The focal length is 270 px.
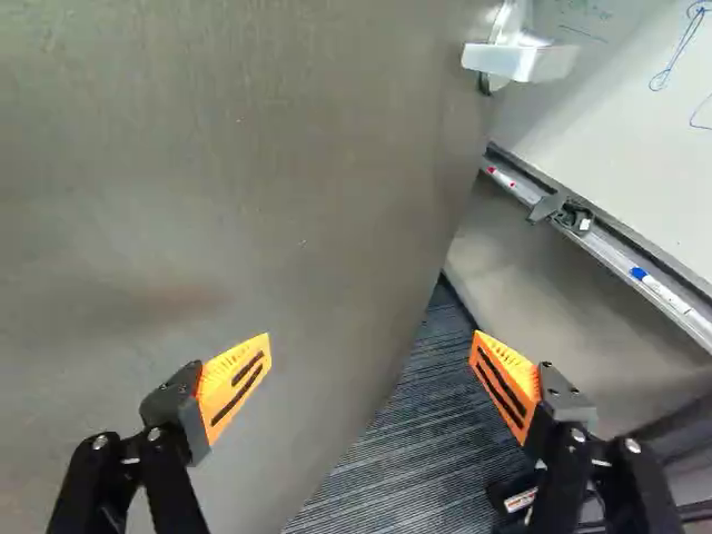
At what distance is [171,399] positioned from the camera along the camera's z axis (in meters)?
0.111

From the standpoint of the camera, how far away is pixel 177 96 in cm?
11.9

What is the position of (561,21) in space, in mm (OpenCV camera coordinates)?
(500, -654, 651)

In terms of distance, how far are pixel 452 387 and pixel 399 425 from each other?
10.50 inches

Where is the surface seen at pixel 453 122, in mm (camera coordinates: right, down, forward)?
(95, -167, 286)

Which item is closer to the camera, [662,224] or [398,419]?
[662,224]

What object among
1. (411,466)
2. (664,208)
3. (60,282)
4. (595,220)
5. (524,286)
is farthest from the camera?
(524,286)

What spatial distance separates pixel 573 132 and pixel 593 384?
2.475 ft

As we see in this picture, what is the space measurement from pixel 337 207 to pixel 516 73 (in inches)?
7.10

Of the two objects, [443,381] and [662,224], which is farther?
[443,381]

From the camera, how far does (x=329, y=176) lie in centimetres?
19.4

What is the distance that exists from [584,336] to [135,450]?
1.093 m

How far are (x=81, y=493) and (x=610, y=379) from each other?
1122 mm

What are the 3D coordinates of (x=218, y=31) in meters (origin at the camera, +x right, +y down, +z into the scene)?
(-0.065, -0.109, 0.115)

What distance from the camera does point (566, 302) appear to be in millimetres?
890

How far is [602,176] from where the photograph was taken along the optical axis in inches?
24.77

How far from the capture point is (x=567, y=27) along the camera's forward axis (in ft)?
2.094

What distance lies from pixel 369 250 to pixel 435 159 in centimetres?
12.7

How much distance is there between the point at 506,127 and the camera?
87.6 cm

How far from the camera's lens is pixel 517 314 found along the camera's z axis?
3.528ft

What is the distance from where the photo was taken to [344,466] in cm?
85.2

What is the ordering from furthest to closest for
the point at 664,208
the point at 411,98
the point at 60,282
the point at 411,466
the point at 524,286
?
the point at 524,286, the point at 411,466, the point at 664,208, the point at 411,98, the point at 60,282

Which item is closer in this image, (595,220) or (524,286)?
(595,220)
